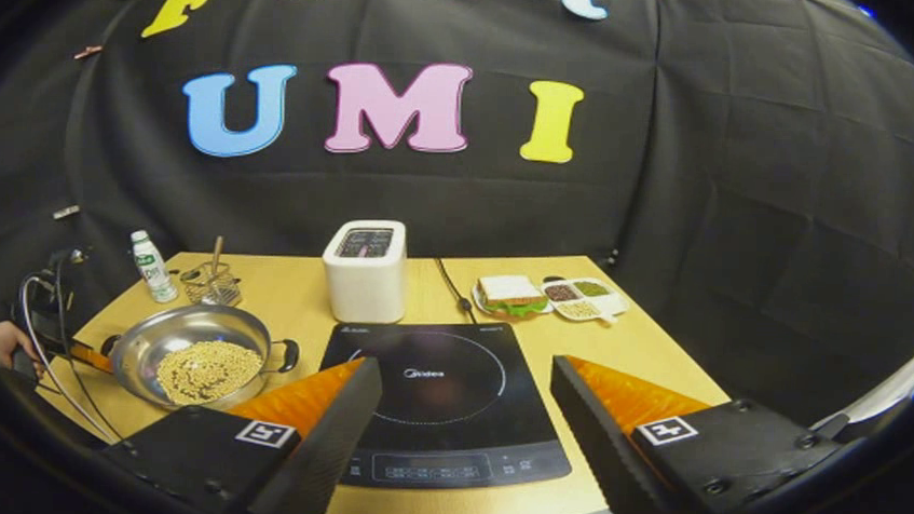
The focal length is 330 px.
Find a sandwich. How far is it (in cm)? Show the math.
Location: (508, 294)
Endpoints: (478, 296), (545, 296)
Apparent size = 545 - 478 = 67 px
Actual size ≈ 12.1 cm
Depth = focal length × actual size / apparent size = 330 × 12.1 / 67 = 59.6 cm
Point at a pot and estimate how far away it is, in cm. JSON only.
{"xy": [226, 326], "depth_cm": 42.7}
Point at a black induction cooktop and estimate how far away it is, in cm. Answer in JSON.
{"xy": [460, 429], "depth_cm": 31.7}
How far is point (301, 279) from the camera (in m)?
0.697
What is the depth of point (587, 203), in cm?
102.9
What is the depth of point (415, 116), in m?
0.816
